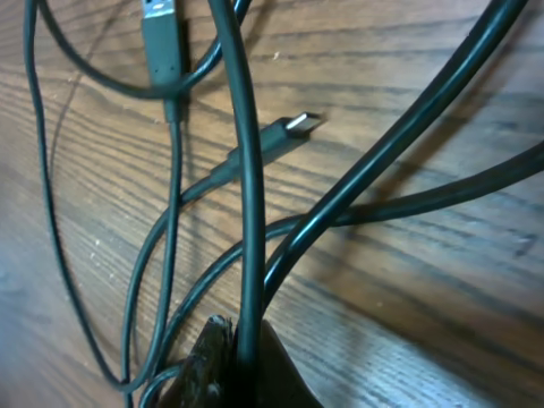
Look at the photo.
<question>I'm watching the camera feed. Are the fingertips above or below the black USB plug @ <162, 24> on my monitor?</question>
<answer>below</answer>
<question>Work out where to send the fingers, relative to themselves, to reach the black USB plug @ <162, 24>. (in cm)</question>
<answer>left: 3.1 centimeters, then up: 7.5 centimeters, then forward: 7.1 centimeters</answer>
